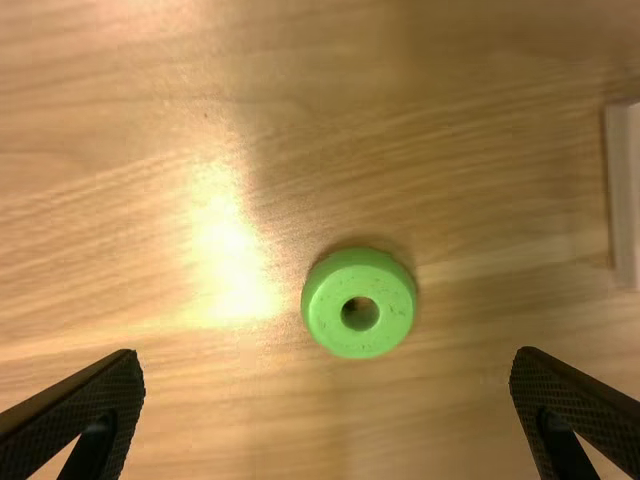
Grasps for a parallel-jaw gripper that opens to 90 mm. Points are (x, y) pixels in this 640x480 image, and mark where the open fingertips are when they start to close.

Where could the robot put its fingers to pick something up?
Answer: [[280, 307], [431, 280]]

